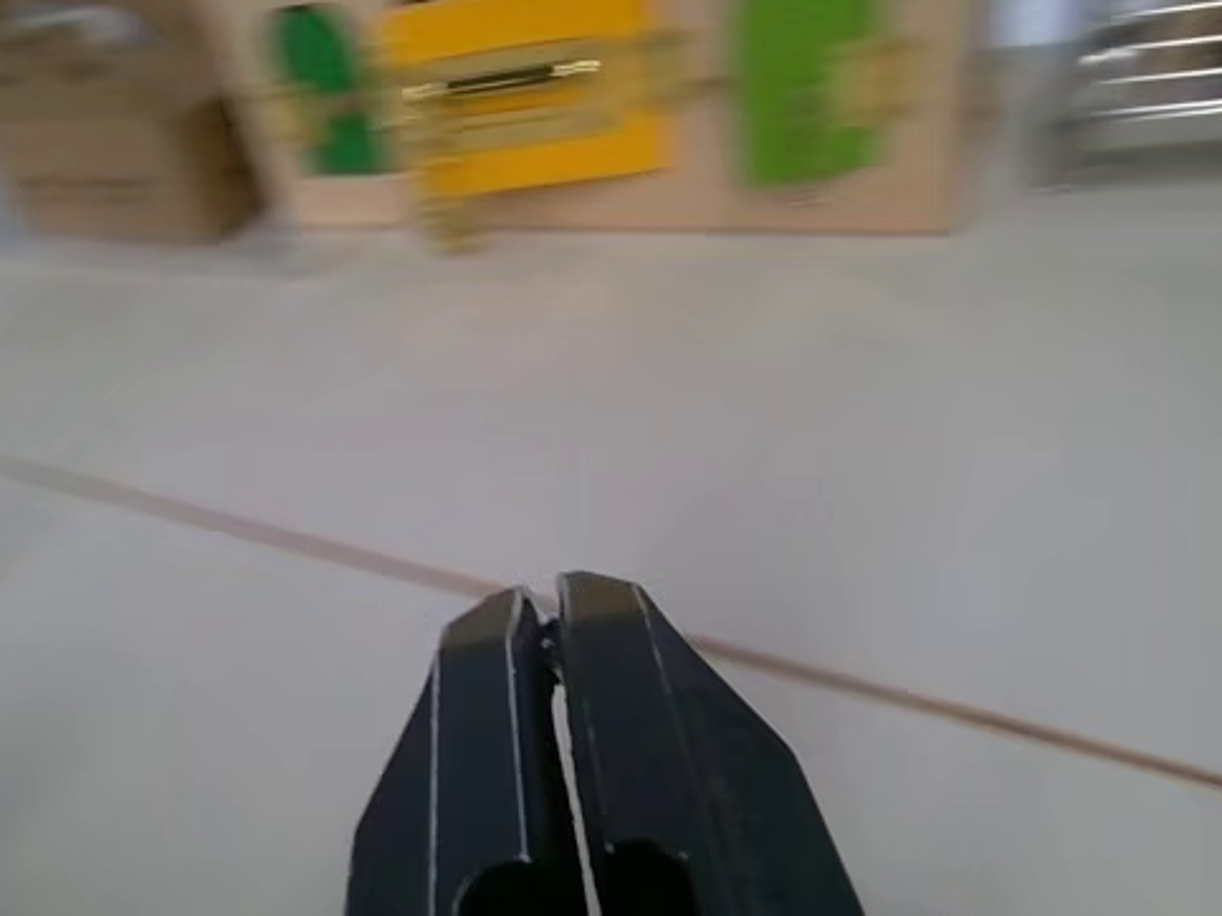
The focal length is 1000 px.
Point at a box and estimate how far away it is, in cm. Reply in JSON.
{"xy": [803, 92], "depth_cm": 32.0}
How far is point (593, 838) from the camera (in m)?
0.066
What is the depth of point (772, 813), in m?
0.067
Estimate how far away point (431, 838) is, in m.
0.068
